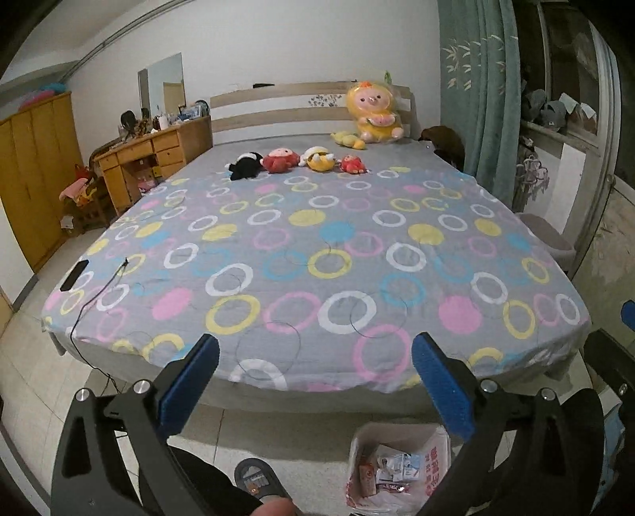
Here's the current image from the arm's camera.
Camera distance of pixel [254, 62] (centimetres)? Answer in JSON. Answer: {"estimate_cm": 153}
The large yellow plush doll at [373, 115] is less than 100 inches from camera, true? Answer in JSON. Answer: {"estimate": true}
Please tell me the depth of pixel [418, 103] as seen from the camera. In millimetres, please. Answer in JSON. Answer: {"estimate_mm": 1653}
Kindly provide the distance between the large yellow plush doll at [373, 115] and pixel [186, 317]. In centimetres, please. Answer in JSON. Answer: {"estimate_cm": 175}
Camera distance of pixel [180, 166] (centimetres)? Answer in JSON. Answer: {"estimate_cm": 167}
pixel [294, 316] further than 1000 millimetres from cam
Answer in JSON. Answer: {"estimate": false}
